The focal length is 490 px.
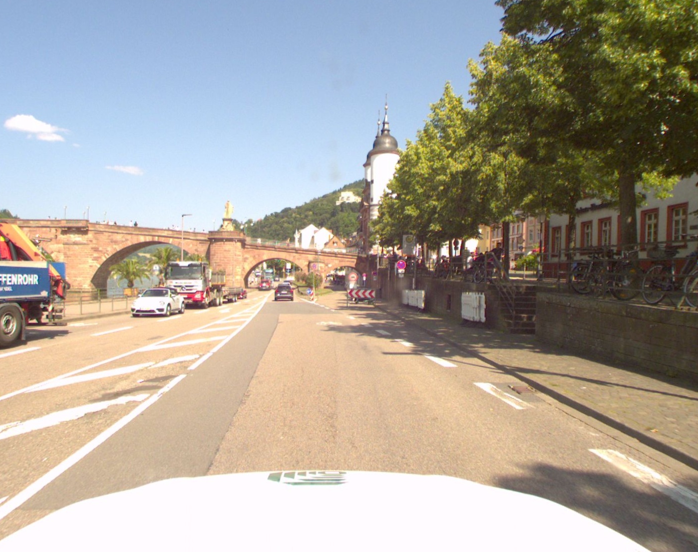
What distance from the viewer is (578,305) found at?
10465mm

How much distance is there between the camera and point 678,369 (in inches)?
296

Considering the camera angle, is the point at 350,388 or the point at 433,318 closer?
the point at 350,388

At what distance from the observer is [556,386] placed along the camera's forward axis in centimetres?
678

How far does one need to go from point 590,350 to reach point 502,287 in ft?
20.5

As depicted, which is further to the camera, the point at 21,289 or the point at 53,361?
the point at 21,289

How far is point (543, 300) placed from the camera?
12.1 m

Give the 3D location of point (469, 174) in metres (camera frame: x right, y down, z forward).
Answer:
(4.09, -3.50, 17.61)

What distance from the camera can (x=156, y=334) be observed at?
552 inches

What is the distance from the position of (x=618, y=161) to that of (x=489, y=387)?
624cm

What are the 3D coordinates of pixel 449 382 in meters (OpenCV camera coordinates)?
(1.43, 1.57, 7.33)

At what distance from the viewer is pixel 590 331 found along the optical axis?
998 cm

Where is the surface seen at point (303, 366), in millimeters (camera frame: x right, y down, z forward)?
(-867, 1621, 8739)

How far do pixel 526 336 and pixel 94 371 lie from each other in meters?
10.0

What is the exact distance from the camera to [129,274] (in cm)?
5249

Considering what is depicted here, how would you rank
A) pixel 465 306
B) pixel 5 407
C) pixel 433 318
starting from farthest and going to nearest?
pixel 433 318 > pixel 465 306 > pixel 5 407

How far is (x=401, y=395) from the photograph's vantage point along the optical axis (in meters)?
6.56

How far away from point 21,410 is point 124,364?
3255mm

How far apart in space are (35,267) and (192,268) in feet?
63.6

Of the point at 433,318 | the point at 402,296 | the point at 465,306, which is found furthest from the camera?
the point at 402,296

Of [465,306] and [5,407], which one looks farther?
[465,306]

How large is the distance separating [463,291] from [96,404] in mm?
13903

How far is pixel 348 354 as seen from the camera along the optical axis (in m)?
10.1
